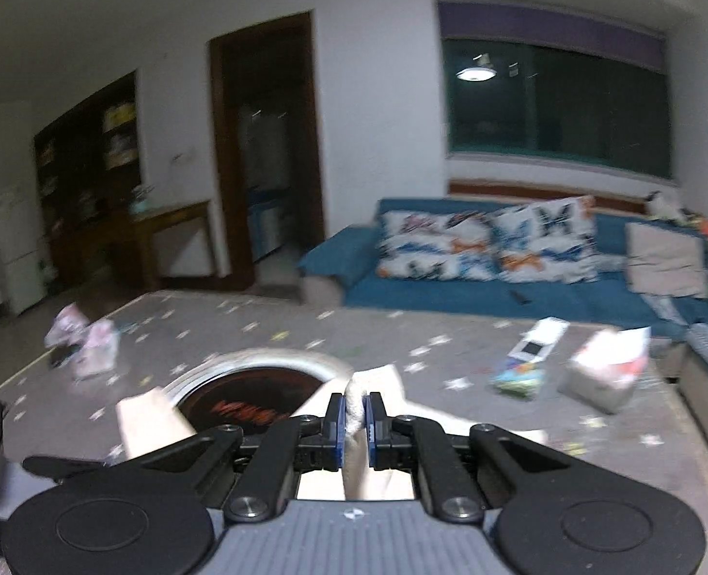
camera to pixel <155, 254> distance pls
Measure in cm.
It's 275.1 cm away.

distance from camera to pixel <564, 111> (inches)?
It's 88.3 in away.

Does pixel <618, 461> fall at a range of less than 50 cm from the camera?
yes

